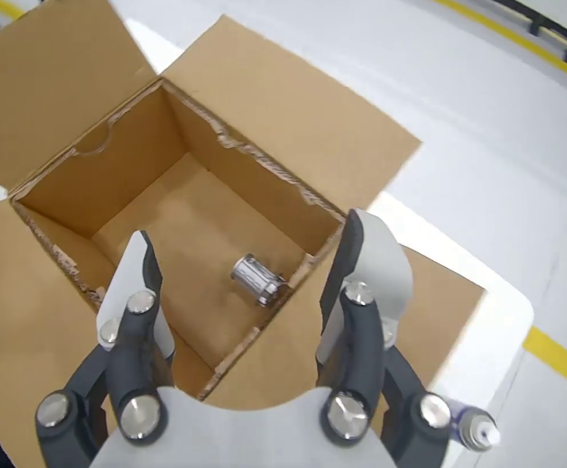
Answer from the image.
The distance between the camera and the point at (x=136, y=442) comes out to 57mm.
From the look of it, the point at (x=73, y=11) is 242mm from the camera.
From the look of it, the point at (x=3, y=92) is 229mm from the camera.
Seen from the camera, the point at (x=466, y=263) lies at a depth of 461mm.
